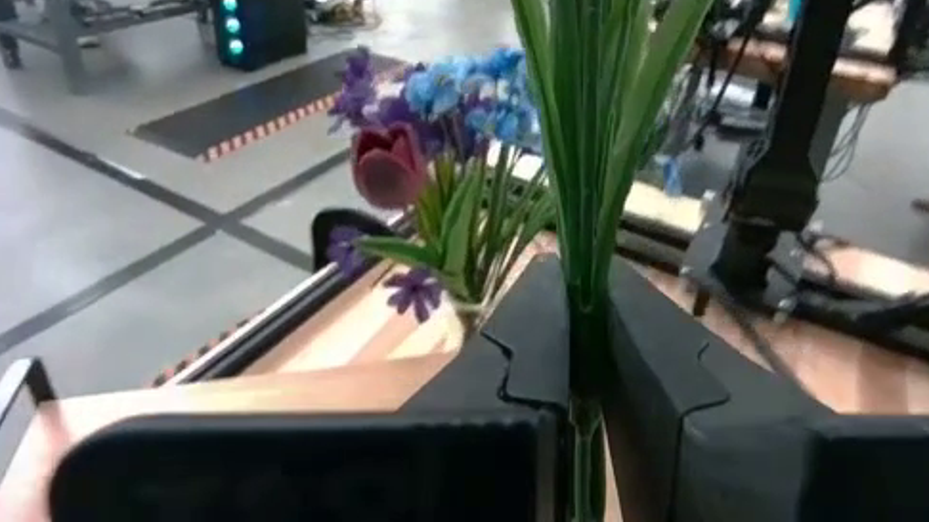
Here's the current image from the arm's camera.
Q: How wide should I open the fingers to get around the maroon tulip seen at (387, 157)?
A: That'd be about 3.2 centimetres.
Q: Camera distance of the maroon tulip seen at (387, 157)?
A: Roughly 28.8 centimetres.
